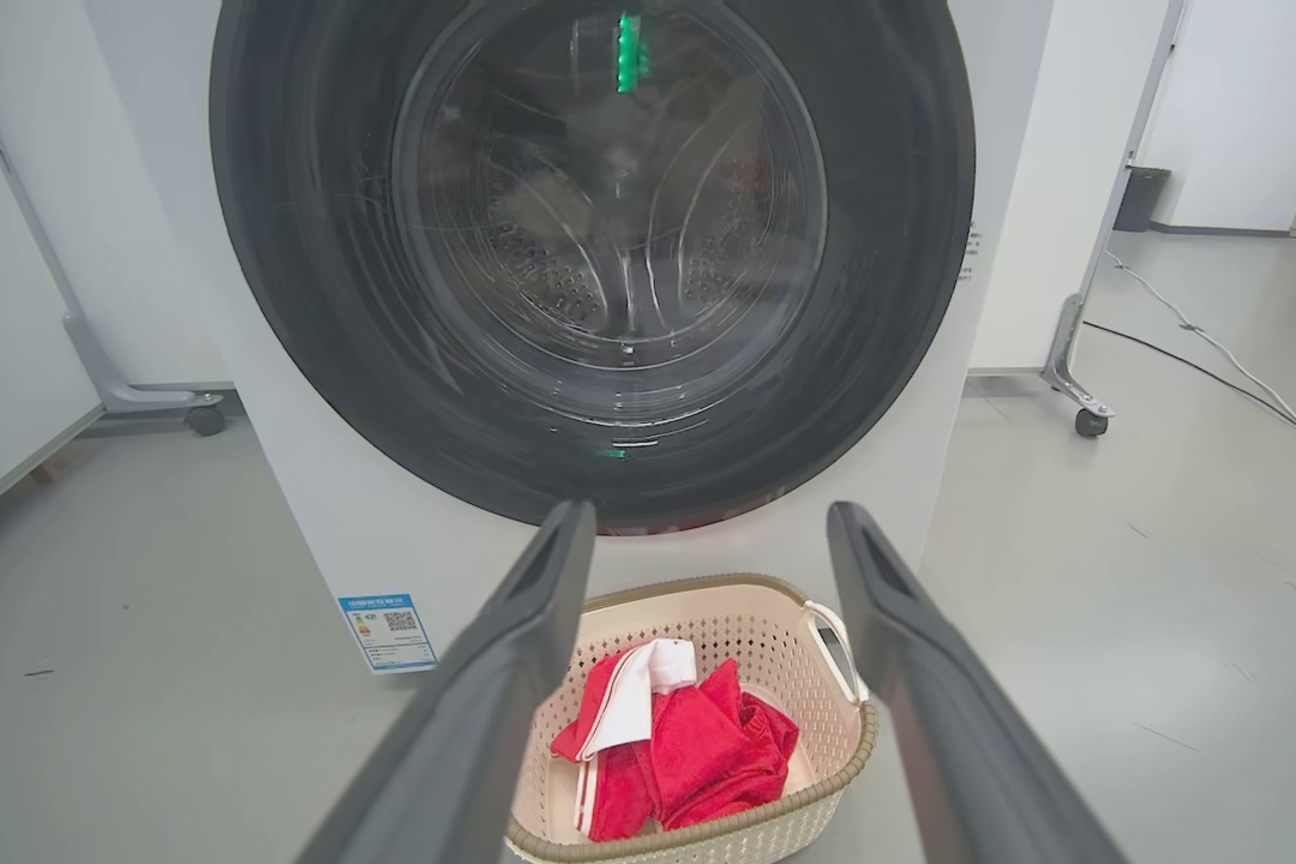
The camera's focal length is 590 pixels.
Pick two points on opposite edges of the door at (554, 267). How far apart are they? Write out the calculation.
Actual size ≈ 46.0 cm
Edges: (241, 267), (959, 267)
Size in the image = 959 − 241 = 718 px
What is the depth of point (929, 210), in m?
0.38
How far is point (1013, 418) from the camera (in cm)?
118.5
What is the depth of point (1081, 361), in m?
1.44
